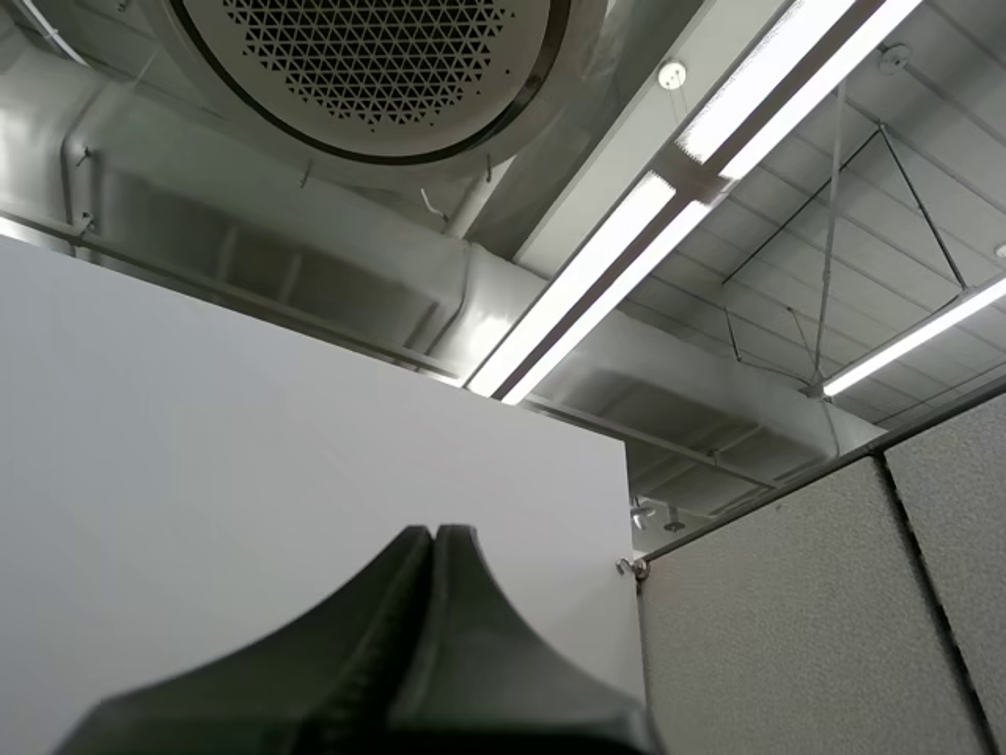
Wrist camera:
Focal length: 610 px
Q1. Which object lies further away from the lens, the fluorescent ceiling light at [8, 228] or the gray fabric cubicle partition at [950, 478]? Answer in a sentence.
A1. Measured from the camera, the farther of the fluorescent ceiling light at [8, 228] and the gray fabric cubicle partition at [950, 478] is the fluorescent ceiling light.

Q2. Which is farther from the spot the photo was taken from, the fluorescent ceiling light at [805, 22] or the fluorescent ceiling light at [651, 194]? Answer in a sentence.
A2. Looking at the fluorescent ceiling light at [805, 22] and the fluorescent ceiling light at [651, 194], the one further back is the fluorescent ceiling light at [651, 194].

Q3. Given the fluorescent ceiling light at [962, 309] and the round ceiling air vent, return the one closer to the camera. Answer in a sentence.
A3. Depth-wise, of the fluorescent ceiling light at [962, 309] and the round ceiling air vent, the nearer is the round ceiling air vent.

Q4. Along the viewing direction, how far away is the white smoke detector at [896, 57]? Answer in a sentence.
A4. From the lens, the white smoke detector at [896, 57] is about 174.0cm away.

